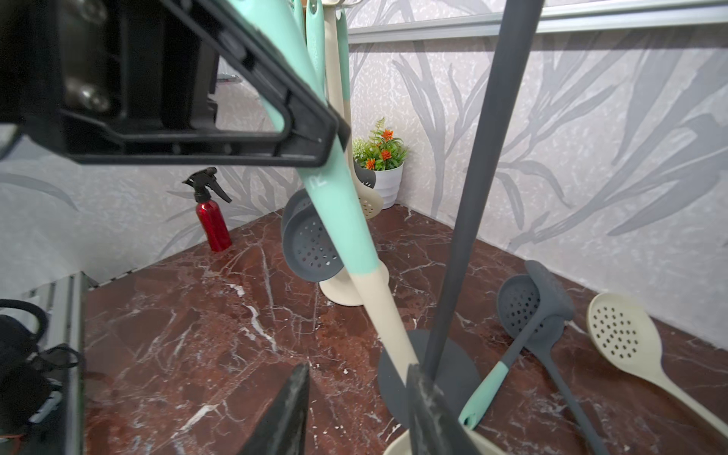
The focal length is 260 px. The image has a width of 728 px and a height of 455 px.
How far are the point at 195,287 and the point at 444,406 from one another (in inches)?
22.37

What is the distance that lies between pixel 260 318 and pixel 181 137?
0.423 metres

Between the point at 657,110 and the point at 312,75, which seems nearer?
the point at 312,75

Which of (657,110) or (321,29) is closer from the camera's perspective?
(321,29)

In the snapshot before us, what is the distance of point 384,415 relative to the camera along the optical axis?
32.4 centimetres

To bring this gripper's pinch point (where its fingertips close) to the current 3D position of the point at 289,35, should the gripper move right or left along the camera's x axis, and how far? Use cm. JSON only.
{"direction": "left", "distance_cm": 2.1}

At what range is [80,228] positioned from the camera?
1.787 feet

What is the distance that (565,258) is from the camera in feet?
1.674

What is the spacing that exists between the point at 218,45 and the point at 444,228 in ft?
2.057

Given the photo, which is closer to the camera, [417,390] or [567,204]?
[417,390]

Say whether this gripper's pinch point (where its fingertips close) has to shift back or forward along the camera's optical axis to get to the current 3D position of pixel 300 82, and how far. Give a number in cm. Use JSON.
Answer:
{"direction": "back", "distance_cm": 2.0}

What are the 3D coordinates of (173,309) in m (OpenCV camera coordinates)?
(-0.337, 0.139, 0.473)

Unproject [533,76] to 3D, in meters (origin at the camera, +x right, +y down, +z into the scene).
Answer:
(0.311, -0.249, 0.446)

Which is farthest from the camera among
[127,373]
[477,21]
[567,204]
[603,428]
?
[567,204]

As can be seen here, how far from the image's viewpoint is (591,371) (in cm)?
35.6

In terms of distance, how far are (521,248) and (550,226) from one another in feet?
0.251

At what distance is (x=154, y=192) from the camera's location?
2.000ft

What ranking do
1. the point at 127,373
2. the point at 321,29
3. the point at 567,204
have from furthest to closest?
the point at 567,204, the point at 127,373, the point at 321,29

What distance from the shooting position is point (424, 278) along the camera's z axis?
0.509 meters

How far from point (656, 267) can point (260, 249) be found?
2.432ft

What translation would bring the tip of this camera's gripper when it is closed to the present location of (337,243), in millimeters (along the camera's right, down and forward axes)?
(-8, -45, 6)

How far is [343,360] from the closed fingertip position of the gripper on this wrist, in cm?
31.7

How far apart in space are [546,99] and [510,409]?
0.460 metres

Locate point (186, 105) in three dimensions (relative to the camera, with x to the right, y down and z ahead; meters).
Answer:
(-0.062, -0.042, 0.094)

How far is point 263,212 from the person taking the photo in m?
0.814

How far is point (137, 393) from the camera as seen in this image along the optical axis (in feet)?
1.179

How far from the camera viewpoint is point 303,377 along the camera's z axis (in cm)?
8.5
